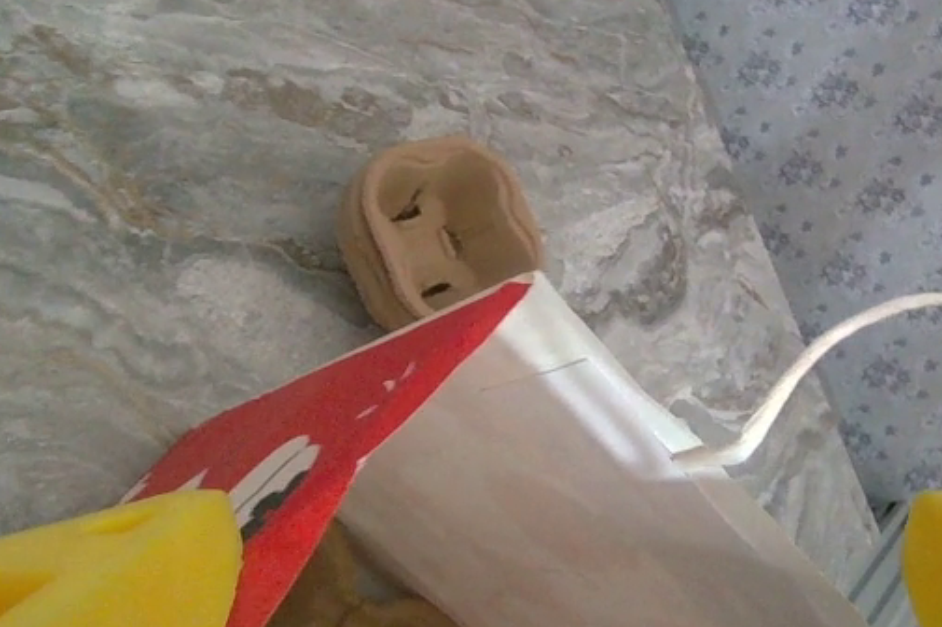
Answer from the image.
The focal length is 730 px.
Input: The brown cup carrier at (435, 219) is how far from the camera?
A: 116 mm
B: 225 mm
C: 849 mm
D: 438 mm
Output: D: 438 mm
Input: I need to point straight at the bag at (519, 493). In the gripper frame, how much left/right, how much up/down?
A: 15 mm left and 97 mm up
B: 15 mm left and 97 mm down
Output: B: 15 mm left and 97 mm down
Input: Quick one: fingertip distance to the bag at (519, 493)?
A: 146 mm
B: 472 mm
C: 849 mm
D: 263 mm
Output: A: 146 mm
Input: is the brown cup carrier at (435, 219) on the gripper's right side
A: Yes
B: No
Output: B: No
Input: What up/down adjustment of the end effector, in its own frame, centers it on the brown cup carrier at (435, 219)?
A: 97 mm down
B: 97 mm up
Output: A: 97 mm down
